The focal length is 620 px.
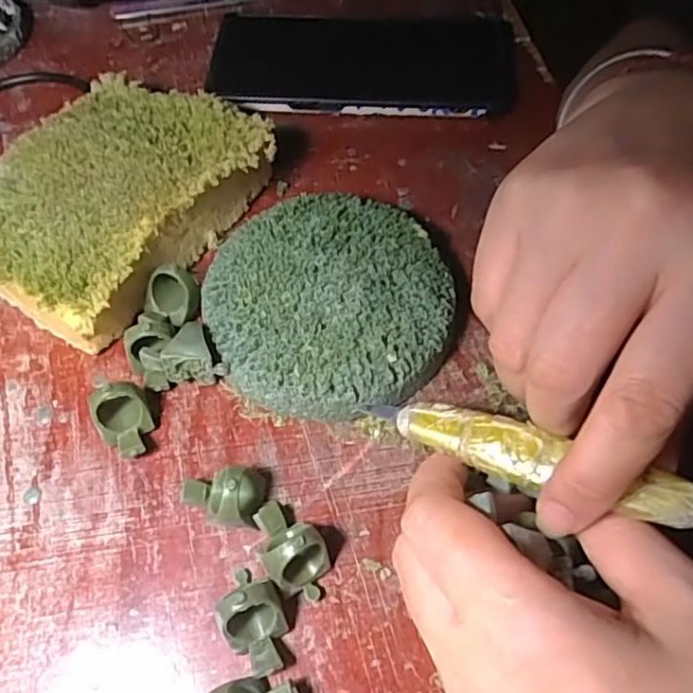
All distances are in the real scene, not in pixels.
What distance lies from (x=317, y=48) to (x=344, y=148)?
0.249 ft

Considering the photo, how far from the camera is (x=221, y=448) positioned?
0.243 metres

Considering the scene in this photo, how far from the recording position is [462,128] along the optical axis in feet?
1.105

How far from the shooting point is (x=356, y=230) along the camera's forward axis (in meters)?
0.269

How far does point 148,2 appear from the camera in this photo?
0.386 metres

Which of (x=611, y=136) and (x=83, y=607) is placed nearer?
(x=611, y=136)

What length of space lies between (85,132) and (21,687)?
22.4 centimetres

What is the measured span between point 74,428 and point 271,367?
8.6 cm

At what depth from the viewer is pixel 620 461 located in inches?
6.31

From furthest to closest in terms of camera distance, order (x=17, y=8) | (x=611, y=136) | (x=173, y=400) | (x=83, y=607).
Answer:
1. (x=17, y=8)
2. (x=173, y=400)
3. (x=83, y=607)
4. (x=611, y=136)

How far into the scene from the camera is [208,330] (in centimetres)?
25.4

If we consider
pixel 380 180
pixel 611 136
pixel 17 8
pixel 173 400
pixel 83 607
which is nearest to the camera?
pixel 611 136

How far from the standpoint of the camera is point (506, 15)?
1.255ft

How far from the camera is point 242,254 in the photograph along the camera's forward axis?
0.265m

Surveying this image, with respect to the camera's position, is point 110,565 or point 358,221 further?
point 358,221

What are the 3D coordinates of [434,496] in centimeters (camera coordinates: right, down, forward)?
(2.6, 4.4, 18.3)

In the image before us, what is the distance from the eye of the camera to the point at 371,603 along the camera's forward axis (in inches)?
8.40

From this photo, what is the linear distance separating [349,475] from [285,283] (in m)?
0.082

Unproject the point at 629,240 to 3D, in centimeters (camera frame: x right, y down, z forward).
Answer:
(7.1, -2.6, 15.9)

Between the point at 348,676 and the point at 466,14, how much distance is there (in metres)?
0.367

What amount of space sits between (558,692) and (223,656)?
4.39 inches

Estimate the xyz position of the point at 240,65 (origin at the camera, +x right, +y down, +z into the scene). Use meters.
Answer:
(-0.060, -0.159, 0.351)

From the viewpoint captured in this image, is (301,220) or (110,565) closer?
(110,565)
